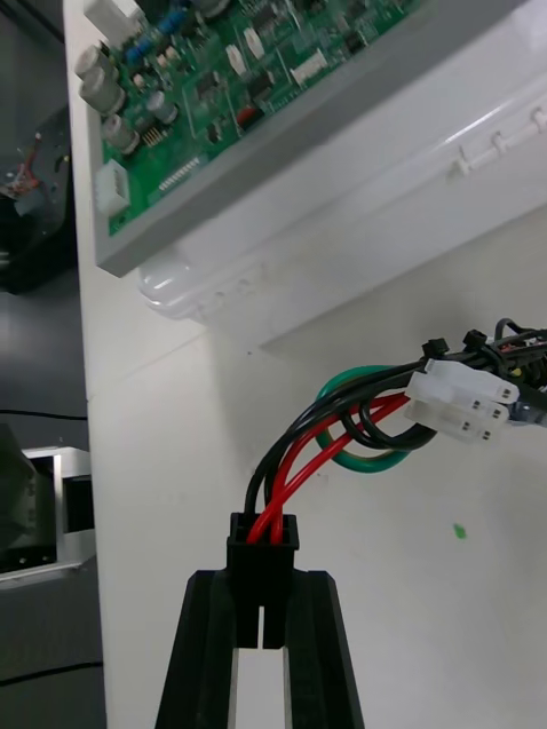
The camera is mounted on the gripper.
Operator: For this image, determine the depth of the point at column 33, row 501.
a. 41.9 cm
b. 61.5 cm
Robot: b
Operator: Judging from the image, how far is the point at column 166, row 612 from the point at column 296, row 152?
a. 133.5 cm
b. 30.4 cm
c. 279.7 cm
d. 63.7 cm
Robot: b
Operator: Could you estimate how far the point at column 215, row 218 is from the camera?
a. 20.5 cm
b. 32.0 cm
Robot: a
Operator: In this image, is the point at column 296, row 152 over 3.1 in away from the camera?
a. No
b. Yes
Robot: b
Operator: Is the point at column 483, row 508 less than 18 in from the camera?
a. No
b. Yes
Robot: b
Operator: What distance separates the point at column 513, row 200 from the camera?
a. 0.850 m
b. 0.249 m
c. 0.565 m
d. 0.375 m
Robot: b
